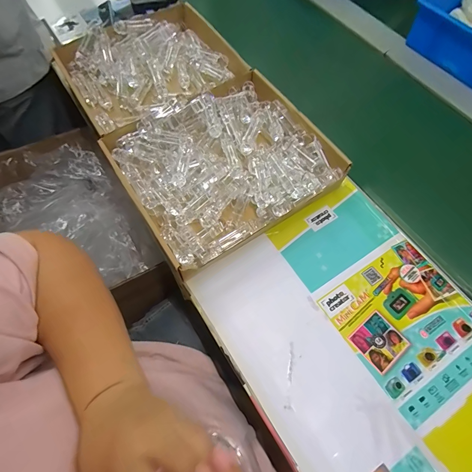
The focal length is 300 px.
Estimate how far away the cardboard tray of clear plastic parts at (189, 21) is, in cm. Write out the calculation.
Opposite edges: (74, 99), (228, 42)
Physical span ≈ 32.8 cm
Span in the image = √((228 - 74)² + (99 - 42)²) = 164 px
Depth = focal length × physical span / span in the image = 300 × 32.8 / 164 = 60.0 cm
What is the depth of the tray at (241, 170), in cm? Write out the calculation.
Opposite edges: (140, 212), (305, 116)
Physical span ≈ 31.8 cm
Span in the image = √((305 - 140)² + (212 - 116)²) = 191 px
Depth = focal length × physical span / span in the image = 300 × 31.8 / 191 = 49.9 cm
